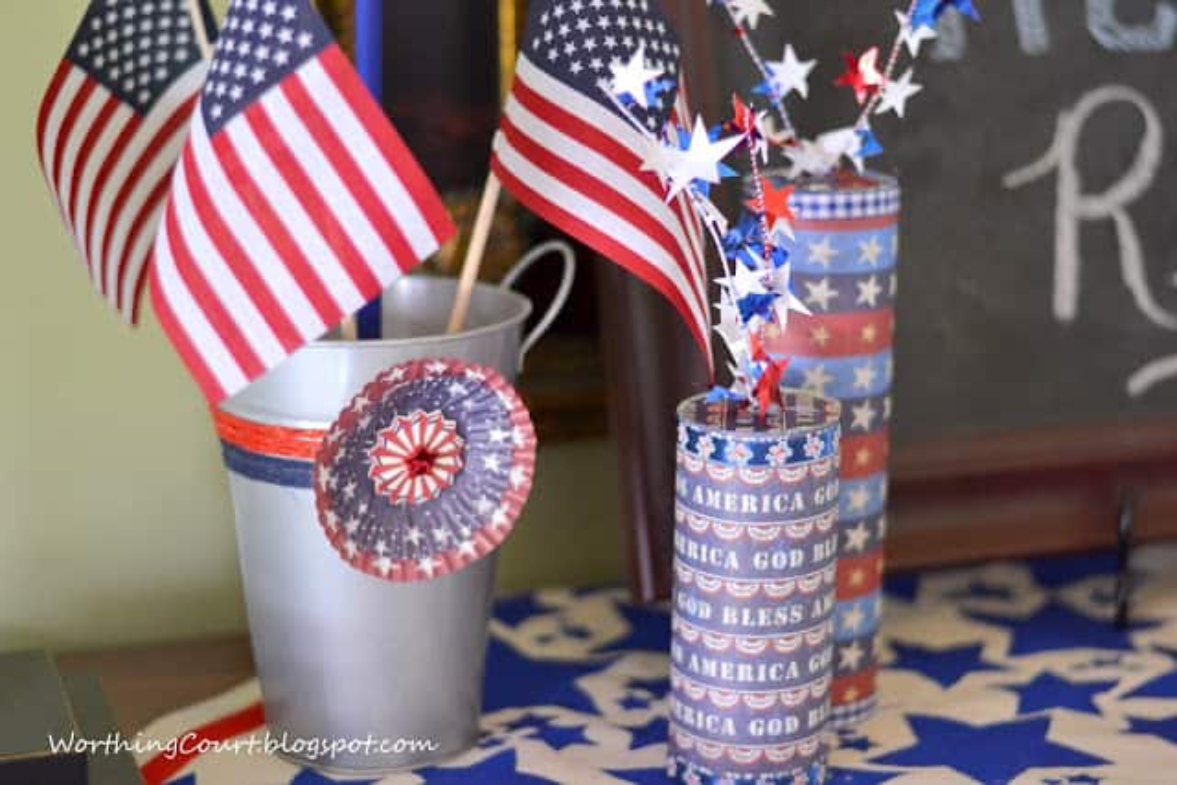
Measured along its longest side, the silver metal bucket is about 19.7 cm.
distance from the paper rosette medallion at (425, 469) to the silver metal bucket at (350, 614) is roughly 6.9 cm
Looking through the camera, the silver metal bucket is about 100.7 cm away.
